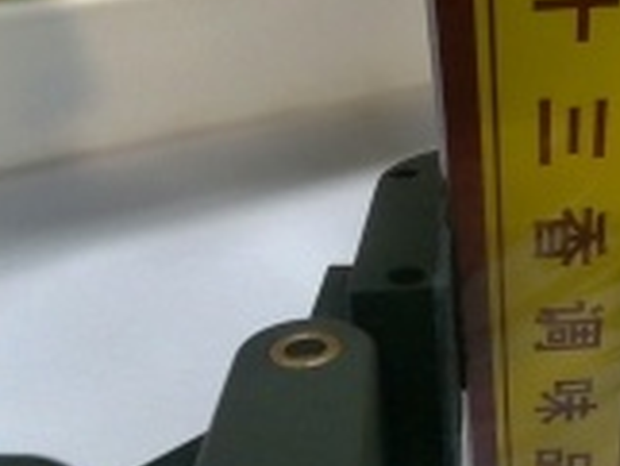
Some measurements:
The spot at <541, 279> — depth? Measure in mm. No need to be exact. Tell me briefly.
88 mm.
For the small upright box at pixel <568, 148> and the spot at <275, 105>, which is farther from the camera? Tell me briefly.
Probably the spot at <275, 105>.
Give me the direct distance from the spot at <317, 440> to the small upright box at pixel <568, 148>. Measure in mm. No need to be exact. Tell me briefly.
approx 37 mm
Is the spot at <317, 440> more than 40 mm from where the picture was taken?
Yes
Who's farther from the camera here, the spot at <271, 113> or the spot at <48, 63>? Tell me briefly.
Farther: the spot at <271, 113>
